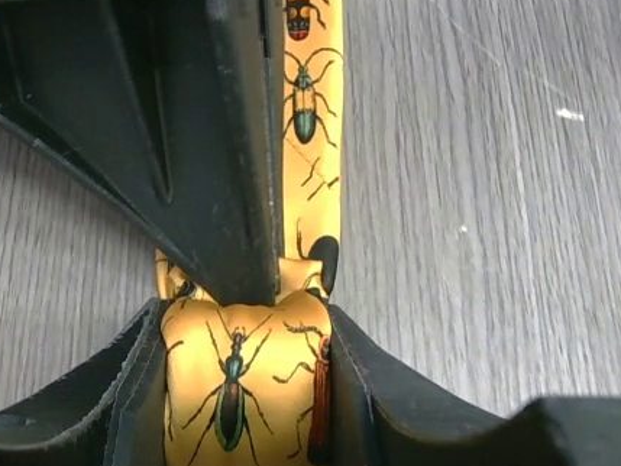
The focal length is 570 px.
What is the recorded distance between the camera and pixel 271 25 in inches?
4.96

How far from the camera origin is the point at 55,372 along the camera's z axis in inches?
5.58

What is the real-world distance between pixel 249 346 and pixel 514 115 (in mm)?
116

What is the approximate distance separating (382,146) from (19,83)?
101 millimetres

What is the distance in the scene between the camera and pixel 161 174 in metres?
0.120

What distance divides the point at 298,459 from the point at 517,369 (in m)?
0.071

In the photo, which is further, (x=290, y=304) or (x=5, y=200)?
(x=5, y=200)

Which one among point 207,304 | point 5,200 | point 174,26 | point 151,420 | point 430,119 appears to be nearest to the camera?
point 151,420

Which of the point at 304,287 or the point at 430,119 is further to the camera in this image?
the point at 430,119

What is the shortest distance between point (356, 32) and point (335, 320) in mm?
104

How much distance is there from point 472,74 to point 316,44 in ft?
0.185

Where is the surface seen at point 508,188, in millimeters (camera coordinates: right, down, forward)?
(58, -13, 173)

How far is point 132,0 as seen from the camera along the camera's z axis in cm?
10.4

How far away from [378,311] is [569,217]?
0.064 metres

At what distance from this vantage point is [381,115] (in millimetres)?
178

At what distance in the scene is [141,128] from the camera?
0.113m

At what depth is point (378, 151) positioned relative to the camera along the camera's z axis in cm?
17.3

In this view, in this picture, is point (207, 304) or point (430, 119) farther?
point (430, 119)

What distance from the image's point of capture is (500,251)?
16.6 centimetres

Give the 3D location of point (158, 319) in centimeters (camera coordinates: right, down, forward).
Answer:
(-3.4, 1.9, 12.4)

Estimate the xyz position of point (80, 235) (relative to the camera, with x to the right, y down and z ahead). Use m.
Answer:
(-0.065, 0.001, 0.155)

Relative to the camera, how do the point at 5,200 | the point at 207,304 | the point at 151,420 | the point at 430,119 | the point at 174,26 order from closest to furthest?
the point at 151,420 → the point at 174,26 → the point at 207,304 → the point at 5,200 → the point at 430,119

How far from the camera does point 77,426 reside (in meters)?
0.068
